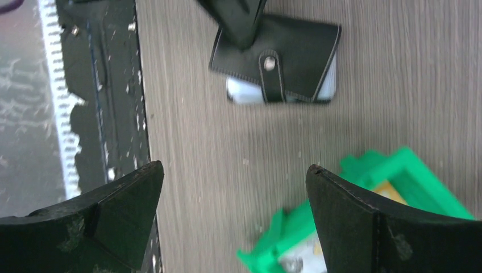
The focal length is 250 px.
left or right: which way does the tray at 364,173 go to reach the holder at 284,56? Answer in JSON. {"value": "left"}
To put the pale card at 301,256 at the holder at 284,56, which way in the frame must it move? Answer with up or down. Answer in JSON. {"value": "up"}
Considering the location of the pale card at 301,256, what displacement along the camera's left/right, up/down and forward/back would the yellow card at 394,192 need to reach it? [centimeters] Positive means right and down and forward. Answer in JSON. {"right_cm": -7.9, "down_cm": 6.9, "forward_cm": 2.3}
